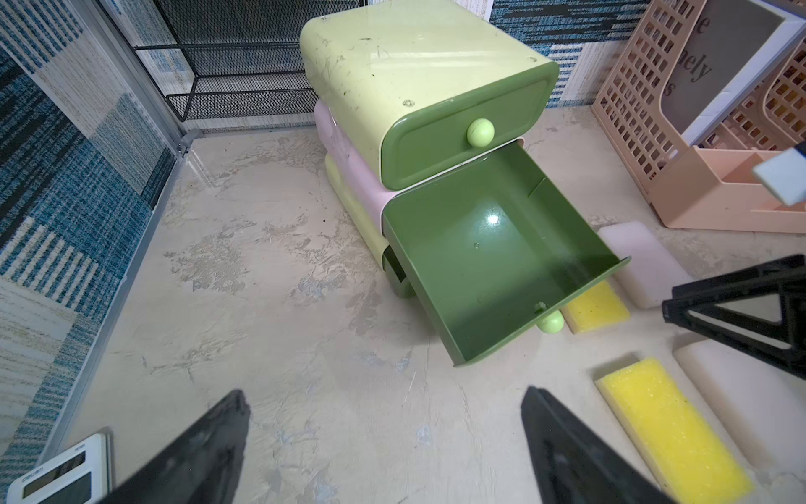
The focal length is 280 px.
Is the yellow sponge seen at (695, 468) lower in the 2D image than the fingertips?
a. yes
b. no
a.
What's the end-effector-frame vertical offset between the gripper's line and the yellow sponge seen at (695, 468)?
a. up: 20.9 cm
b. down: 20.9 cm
b.
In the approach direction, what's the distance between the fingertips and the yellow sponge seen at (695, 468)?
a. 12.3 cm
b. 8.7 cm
b.
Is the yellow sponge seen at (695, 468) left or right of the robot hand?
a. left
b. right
b.
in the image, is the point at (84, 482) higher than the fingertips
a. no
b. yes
a.
